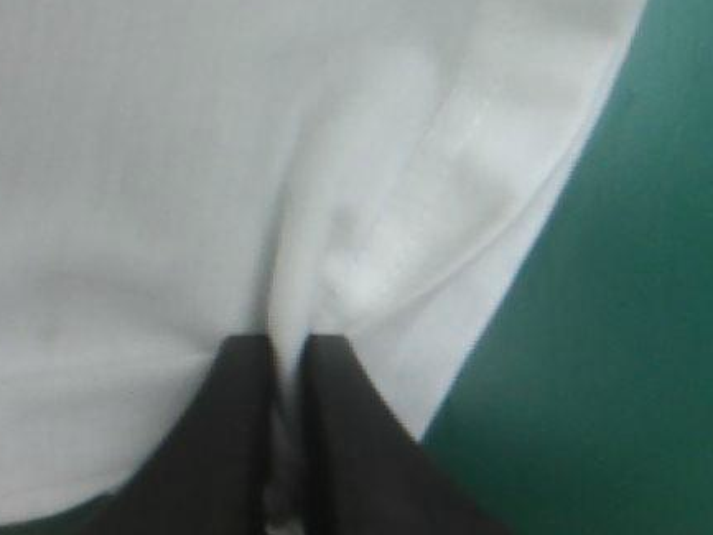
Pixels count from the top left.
Estimate the camera's range to the spot at pixel (662, 86). I need it in cm. A rough figure will do.
14 cm.
What's the range from the camera to the spot at pixel (611, 358) (cm)? A rough figure will do.
It's about 14 cm away.
In this picture, how far from the camera is the spot at pixel (539, 417) (cm)? A rough figure will do.
14 cm from the camera.
